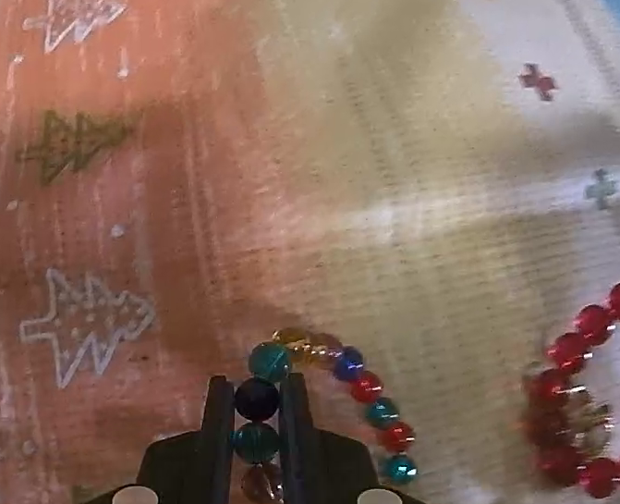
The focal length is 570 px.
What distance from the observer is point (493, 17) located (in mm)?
241

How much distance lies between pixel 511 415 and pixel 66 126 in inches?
7.04

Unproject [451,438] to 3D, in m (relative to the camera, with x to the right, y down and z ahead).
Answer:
(0.043, 0.055, 0.160)

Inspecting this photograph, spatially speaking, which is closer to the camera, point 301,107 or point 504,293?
point 504,293

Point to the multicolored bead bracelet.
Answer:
(380, 414)

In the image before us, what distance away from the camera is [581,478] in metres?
0.156

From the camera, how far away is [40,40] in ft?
0.656

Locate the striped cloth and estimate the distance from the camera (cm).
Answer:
[337, 91], 20.7 cm

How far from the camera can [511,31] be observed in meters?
0.238

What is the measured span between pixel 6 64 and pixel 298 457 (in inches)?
7.48

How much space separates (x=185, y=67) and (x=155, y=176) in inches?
1.99

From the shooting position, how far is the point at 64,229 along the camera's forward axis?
168mm

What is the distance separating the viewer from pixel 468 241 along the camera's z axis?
18.7 cm

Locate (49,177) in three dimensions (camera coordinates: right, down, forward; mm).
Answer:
(-87, -25, 175)

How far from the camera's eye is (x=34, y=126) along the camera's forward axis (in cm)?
18.3

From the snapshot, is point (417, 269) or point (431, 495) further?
point (417, 269)

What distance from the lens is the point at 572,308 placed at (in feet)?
0.599

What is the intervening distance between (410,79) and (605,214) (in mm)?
93

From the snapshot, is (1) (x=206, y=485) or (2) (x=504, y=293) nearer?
(1) (x=206, y=485)
